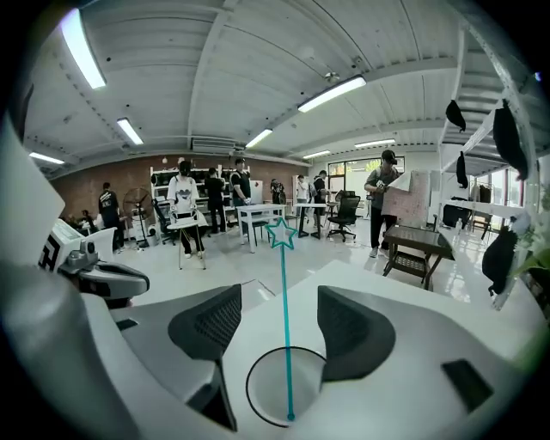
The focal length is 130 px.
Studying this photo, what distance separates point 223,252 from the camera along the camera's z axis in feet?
8.15

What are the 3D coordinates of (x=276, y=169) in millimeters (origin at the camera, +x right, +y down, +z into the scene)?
(14, -2392, 5626)

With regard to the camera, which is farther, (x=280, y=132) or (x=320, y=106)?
(x=280, y=132)

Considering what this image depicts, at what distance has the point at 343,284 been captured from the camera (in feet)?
1.13

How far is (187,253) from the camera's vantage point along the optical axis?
85.21 inches

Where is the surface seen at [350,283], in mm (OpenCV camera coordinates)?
(225, 183, 344)

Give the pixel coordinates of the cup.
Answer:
[288,388]

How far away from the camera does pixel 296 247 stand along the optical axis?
2.67 meters

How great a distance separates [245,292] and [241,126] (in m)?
4.05

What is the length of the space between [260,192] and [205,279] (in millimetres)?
4212

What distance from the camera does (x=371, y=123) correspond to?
2618mm

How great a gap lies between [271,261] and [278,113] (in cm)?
338.3

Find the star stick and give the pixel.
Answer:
(287,345)

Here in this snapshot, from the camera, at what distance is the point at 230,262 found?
2.09m

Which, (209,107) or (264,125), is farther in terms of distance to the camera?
(264,125)

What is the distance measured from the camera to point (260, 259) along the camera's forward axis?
7.154ft

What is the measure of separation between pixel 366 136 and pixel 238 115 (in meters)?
3.69

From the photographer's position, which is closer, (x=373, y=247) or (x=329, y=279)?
(x=329, y=279)

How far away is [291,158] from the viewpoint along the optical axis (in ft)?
18.98
